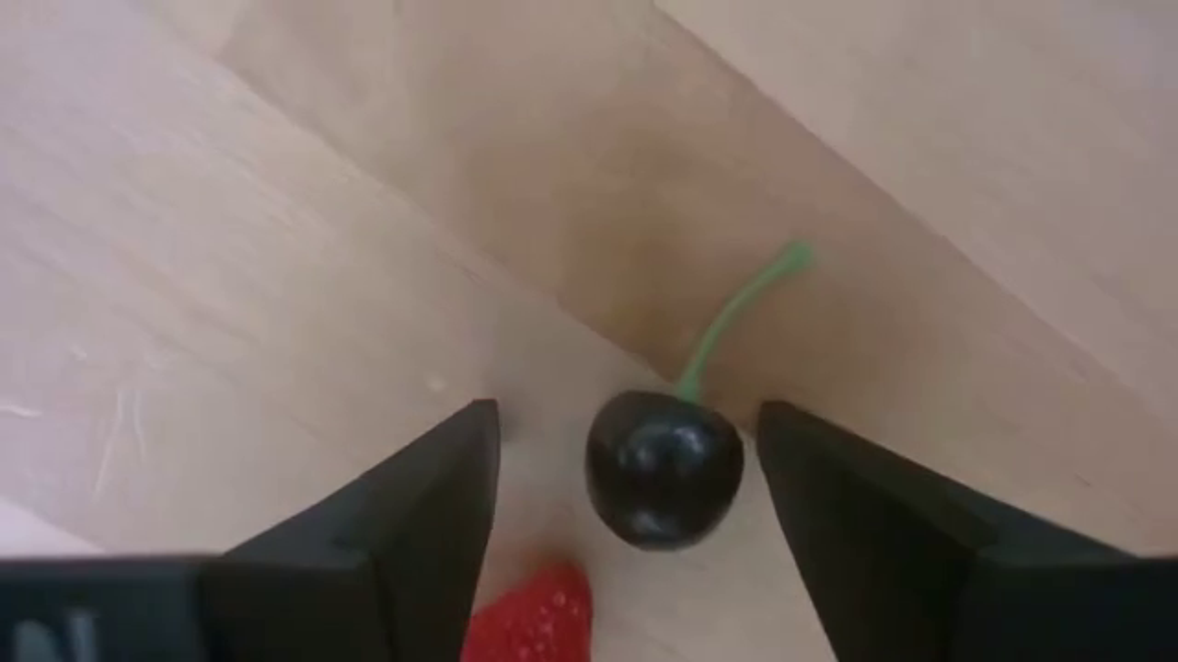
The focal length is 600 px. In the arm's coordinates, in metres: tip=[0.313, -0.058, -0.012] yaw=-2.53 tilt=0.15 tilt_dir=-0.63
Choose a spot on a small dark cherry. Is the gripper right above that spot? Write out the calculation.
Small dark cherry: pixel (665, 467)
Spot straight below the gripper: (649, 433)
Error right in the image ≈ 0.002 m
Error up in the image ≈ -0.002 m
Image right, in the arm's axes = (cos(yaw), sin(yaw)) = (cos(-2.53), sin(-2.53)) = (-0.819, -0.574)
Image up, in the arm's axes = (-sin(yaw), cos(yaw)) = (0.574, -0.819)
Move = error right * image right + error up * image up = 0.002 * (-0.819, -0.574) + (-0.002) * (0.574, -0.819) = (-0.003, 0.000) m
Goal = tip + move = (0.313, -0.058) + (-0.003, 0.000) = (0.310, -0.058) m
Distance to move = sqrt((-0.003)^2 + 0.000^2) = 0.003 m
Lined up (within 0.02 m)? 0.003 < 0.02, so yes
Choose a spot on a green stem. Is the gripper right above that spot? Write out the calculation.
Green stem: pixel (796, 260)
Spot straight below the gripper: (649, 433)
Error right in the image ≈ 0.025 m
Error up in the image ≈ 0.031 m
Image right, in the arm's axes = (cos(yaw), sin(yaw)) = (cos(-2.53), sin(-2.53)) = (-0.819, -0.574)
Image up, in the arm's axes = (-sin(yaw), cos(yaw)) = (0.574, -0.819)
Move = error right * image right + error up * image up = 0.025 * (-0.819, -0.574) + 0.031 * (0.574, -0.819) = (-0.003, -0.040) m
Goal = tip + move = (0.313, -0.058) + (-0.003, -0.040) = (0.310, -0.098) m
Distance to move = sqrt((-0.003)^2 + (-0.040)^2) = 0.040 m
Lined up (within 0.02 m)? 0.040 >= 0.02, so no
